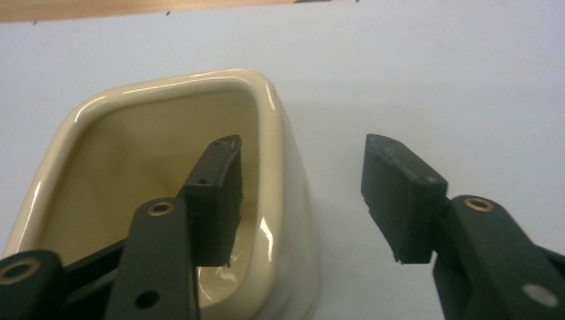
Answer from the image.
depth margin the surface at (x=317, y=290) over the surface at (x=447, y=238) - 8.8 centimetres
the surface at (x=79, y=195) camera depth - 10.2 centimetres
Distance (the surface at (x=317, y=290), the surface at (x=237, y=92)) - 11.7 centimetres
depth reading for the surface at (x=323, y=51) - 24.3 centimetres
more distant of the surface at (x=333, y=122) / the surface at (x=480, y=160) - The surface at (x=333, y=122)
